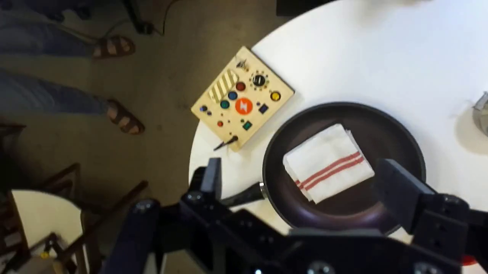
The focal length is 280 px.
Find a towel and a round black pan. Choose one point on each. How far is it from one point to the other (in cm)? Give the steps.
Towel: pixel (328, 163), depth ≈ 60.1 cm
Round black pan: pixel (393, 140), depth ≈ 57.5 cm
Difference in the image plane ≈ 13.6 cm
Depth difference = 60.1 − 57.5 = 2.6 cm
Distance = √(difference in the image plane² + depth difference²) = √(13.6² + 2.6²) = 13.8 cm
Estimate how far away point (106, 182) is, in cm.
207.4
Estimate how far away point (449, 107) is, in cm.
54.8
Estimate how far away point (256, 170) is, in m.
0.69
